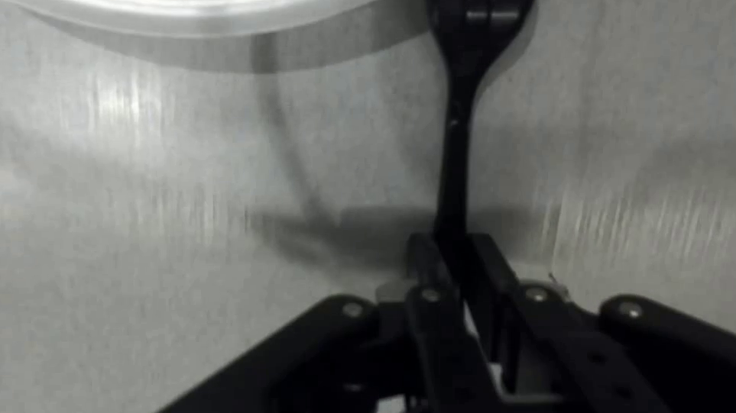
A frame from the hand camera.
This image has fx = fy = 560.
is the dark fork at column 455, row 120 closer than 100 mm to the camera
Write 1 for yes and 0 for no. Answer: 0
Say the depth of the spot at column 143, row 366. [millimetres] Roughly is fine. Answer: 181
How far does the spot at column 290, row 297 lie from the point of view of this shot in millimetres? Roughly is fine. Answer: 177
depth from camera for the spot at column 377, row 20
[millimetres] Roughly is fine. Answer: 154
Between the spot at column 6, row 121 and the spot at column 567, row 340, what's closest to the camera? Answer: spot at column 567, row 340
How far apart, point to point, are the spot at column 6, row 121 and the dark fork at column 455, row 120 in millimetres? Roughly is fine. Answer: 127
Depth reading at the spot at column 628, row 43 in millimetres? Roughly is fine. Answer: 161
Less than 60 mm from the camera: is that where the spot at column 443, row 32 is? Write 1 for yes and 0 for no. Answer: 0
